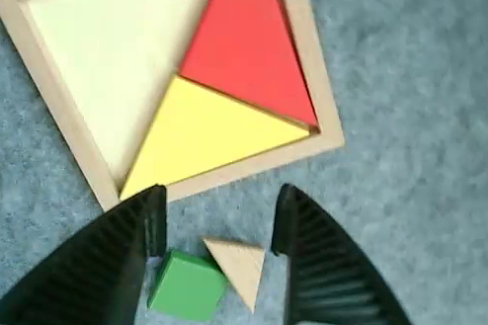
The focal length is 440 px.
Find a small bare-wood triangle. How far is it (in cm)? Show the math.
Pixel: (240, 266)
Edge pixels: (226, 276), (264, 250)
Span in pixels = √((264 - 226)² + (276 - 250)²) = 46 px
Actual span ≈ 2.4 cm
Depth = focal length · actual span / span in pixels = 440 · 2.4 / 46 = 23.0 cm
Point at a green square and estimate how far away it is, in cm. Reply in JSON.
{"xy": [187, 284], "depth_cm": 23.6}
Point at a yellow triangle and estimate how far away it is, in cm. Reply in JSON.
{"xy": [204, 129], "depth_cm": 20.3}
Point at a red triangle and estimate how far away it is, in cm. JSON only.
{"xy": [248, 40], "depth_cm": 18.8}
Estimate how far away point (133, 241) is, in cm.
10.2
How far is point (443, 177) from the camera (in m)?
0.227
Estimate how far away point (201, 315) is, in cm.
24.3
